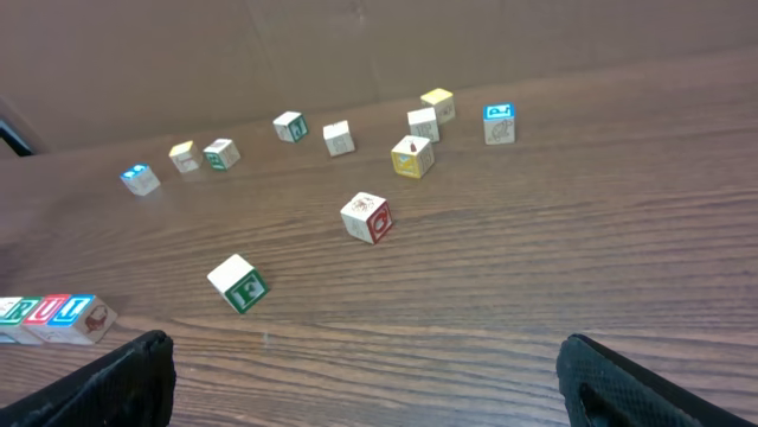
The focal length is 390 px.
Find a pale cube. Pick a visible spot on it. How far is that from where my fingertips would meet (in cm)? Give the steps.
Where the fingertips would meet: at (374, 353), depth ≈ 9.5 cm
Pale cube: at (367, 217), depth ≈ 31.7 cm
Forward = object depth - fingertip depth = 31.7 - 9.5 = 22.2 cm
Right of the fingertips ≈ -0.6 cm
Down from the fingertips ≈ -3.0 cm
Distance = √(forward² + right² + down²) = √(22.2² + (-0.6)² + (-3.0)²) = 22.4 cm
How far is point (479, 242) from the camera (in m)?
0.305
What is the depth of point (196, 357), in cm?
28.9
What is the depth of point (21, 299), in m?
0.352
